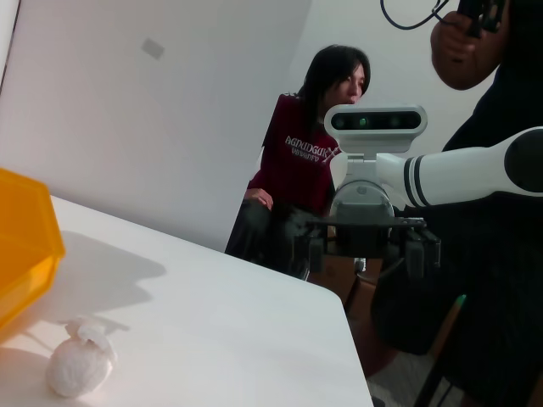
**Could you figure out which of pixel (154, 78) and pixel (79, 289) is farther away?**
Pixel (154, 78)

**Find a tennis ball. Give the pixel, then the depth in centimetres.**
Not in frame

